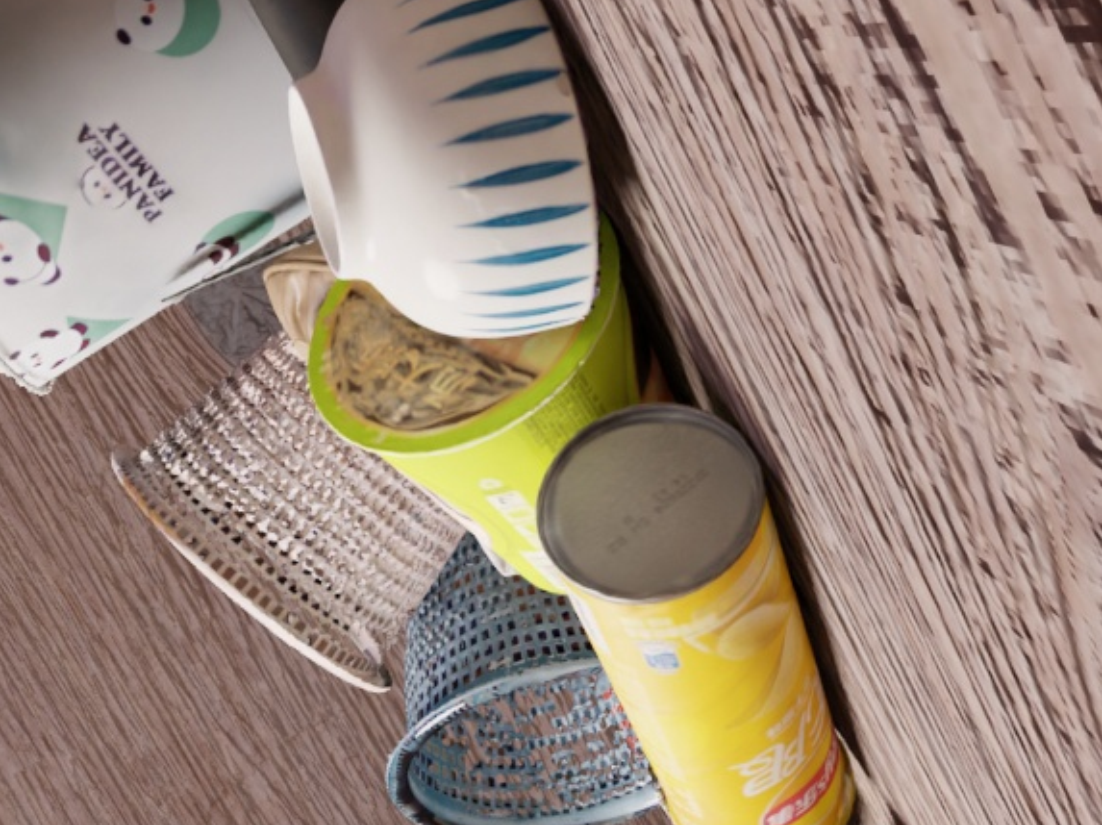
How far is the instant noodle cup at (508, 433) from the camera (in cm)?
60.8
